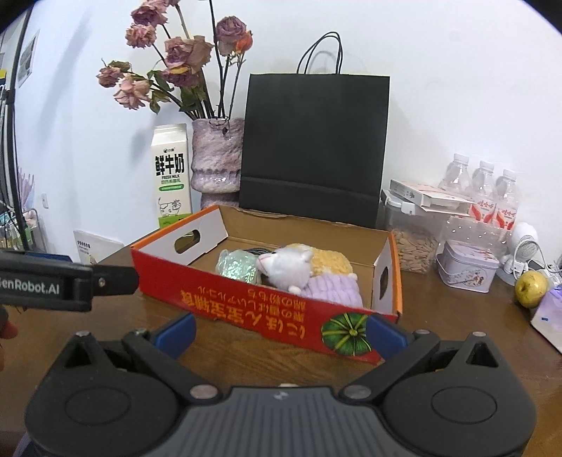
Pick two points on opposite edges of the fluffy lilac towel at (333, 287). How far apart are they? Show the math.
Real span ≈ 6.0 cm
Edge pixels: (308, 282), (359, 293)
Apparent span = √((359 - 308)² + (293 - 282)²) = 52 px
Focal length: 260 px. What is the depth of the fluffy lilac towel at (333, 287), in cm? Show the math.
Distance from the camera = focal length · real span / apparent span = 260 · 6.0 / 52 = 30.0 cm
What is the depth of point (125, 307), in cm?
29.7
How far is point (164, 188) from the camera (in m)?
0.46
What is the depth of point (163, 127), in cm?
43.4
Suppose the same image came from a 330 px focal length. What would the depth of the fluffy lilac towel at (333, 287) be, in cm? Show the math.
Distance from the camera = focal length · real span / apparent span = 330 · 6.0 / 52 = 38.1 cm
